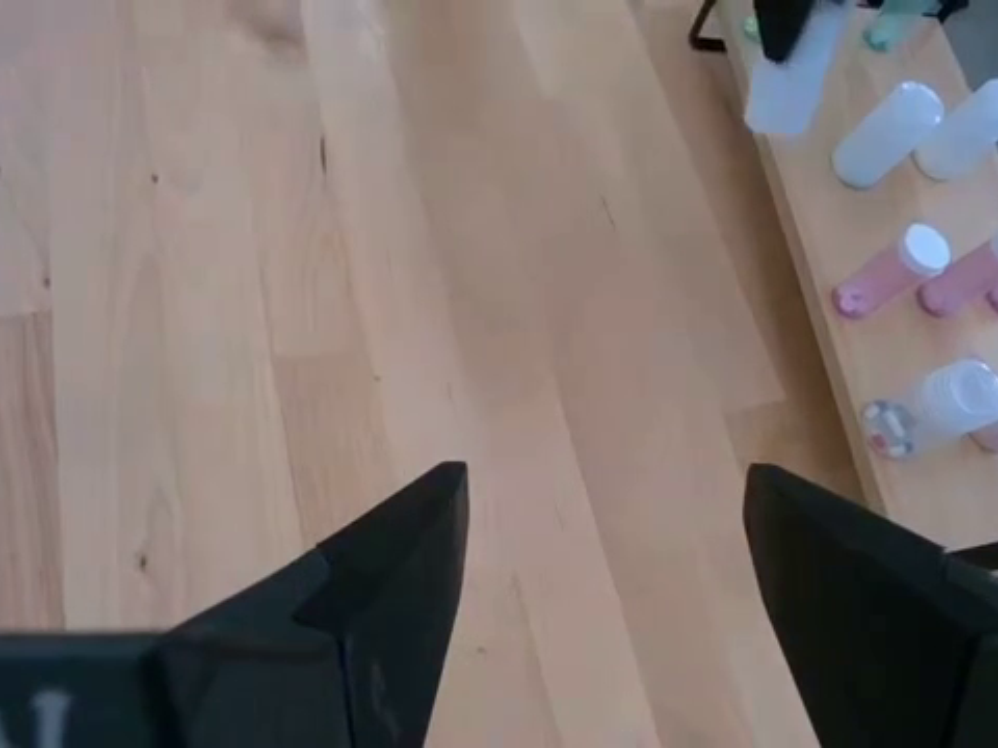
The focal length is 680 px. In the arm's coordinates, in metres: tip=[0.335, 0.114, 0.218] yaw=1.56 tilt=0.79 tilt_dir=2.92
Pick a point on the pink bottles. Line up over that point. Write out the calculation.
Pink bottles: pixel (967, 273)
Going straight down, the gripper lands at: (475, 603)
Error right in the picture ≈ 0.260 m
Error up in the picture ≈ 0.175 m
Picture right, in the arm's axes = (cos(yaw), sin(yaw)) = (cos(1.56), sin(1.56)) = (0.011, 1.000)
Picture up, in the arm's axes = (-sin(yaw), cos(yaw)) = (-1.000, 0.011)
Move = error right × picture right + error up × picture up = 0.260 × (0.011, 1.000) + 0.175 × (-1.000, 0.011) = (-0.172, 0.262) m
Goal = tip + move = (0.335, 0.114) + (-0.172, 0.262) = (0.163, 0.376) m
Distance to move = √((-0.172)² + 0.262²) = 0.313 m
Already lined up (within 0.02 m)? 0.313 ≥ 0.02, so no
